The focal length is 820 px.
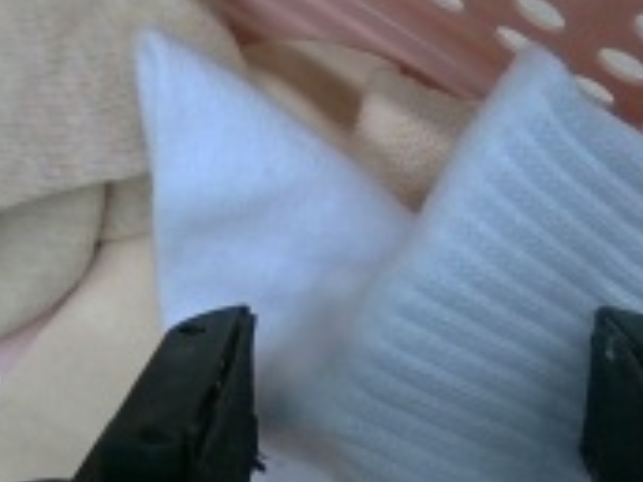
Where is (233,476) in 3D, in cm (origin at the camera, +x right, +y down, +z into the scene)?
(-0.9, 2.5, 8.5)

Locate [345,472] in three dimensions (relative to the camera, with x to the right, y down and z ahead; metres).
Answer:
(0.003, 0.029, 0.098)

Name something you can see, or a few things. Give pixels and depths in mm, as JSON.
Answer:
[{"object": "white sock", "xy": [439, 360], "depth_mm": 95}]

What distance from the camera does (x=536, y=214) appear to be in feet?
0.306

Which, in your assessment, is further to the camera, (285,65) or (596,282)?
(285,65)

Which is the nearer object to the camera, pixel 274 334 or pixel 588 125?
pixel 588 125

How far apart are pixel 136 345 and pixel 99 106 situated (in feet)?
0.156

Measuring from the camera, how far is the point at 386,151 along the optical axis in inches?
5.63

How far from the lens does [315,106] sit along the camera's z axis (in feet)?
0.524

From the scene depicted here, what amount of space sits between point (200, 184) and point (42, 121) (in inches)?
1.26

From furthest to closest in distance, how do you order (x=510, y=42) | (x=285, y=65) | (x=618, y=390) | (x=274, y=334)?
(x=285, y=65), (x=510, y=42), (x=274, y=334), (x=618, y=390)

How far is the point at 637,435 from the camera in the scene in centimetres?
8.2

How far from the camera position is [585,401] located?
0.098 metres

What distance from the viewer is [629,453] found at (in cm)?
8.3

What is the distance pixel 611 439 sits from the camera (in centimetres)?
8.8

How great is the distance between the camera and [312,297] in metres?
0.114

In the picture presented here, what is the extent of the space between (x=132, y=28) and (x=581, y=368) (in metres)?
0.093

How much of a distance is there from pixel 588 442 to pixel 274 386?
4.0 centimetres
